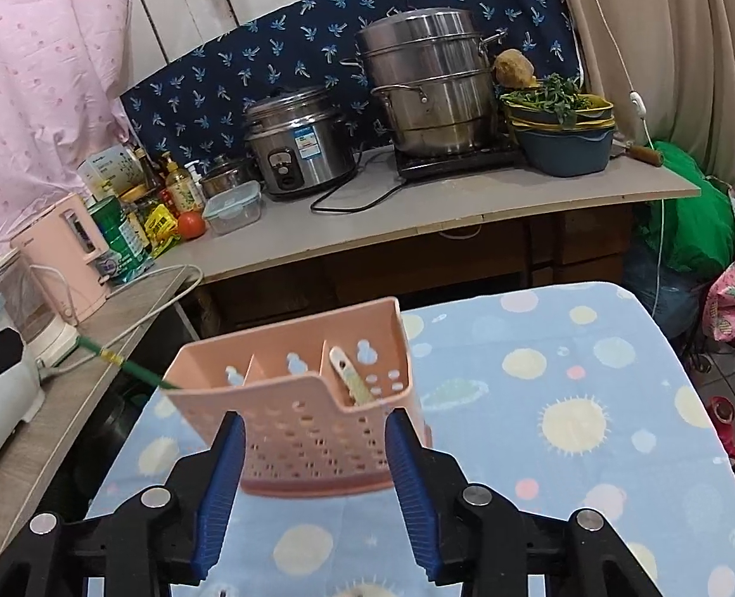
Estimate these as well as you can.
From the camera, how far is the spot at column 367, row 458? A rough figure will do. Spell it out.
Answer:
Twelve inches
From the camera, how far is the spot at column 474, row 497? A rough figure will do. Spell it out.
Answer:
Three inches
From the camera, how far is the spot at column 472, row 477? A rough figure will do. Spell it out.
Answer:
Twelve inches
